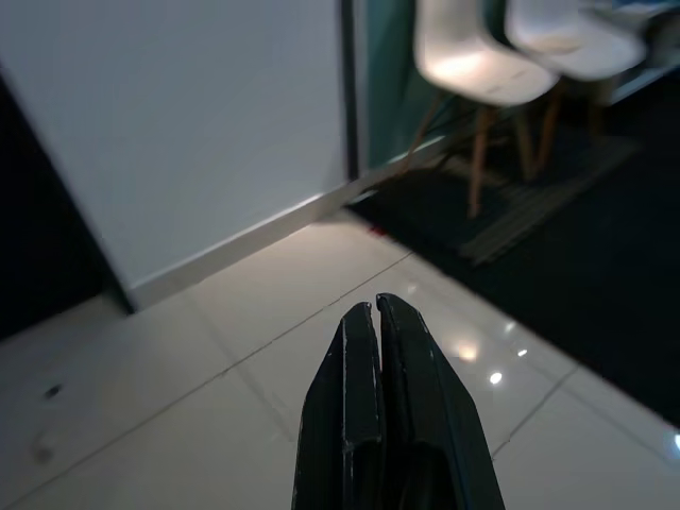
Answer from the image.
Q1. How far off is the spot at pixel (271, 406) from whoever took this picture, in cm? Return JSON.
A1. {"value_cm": 96.1}

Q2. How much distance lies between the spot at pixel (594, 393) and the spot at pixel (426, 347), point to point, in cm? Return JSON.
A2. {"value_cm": 107.8}

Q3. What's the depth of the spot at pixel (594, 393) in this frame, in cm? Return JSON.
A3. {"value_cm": 94.8}

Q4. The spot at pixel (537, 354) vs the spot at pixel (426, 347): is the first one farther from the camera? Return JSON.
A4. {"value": true}

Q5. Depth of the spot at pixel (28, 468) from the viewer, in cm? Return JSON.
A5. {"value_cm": 89.2}

